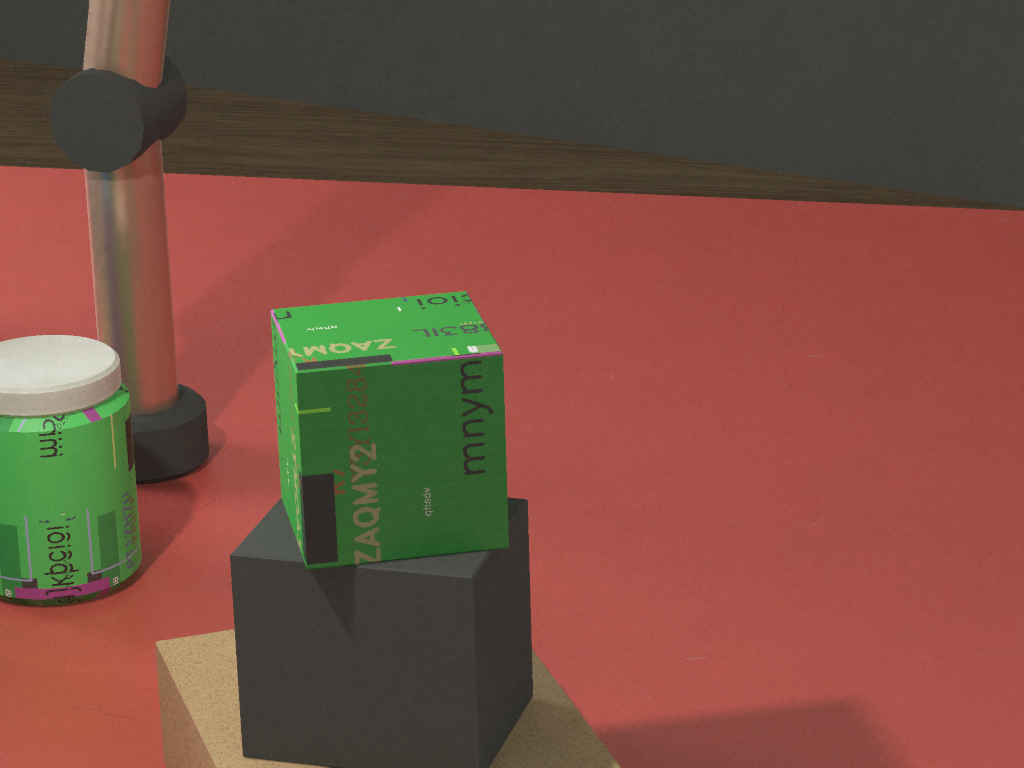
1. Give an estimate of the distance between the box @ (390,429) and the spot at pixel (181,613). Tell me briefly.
Around 0.36 m.
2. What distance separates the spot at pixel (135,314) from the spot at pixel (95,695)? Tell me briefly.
About 0.27 m, straight-line.
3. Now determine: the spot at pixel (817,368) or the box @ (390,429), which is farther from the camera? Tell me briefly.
The spot at pixel (817,368) sits farther back.
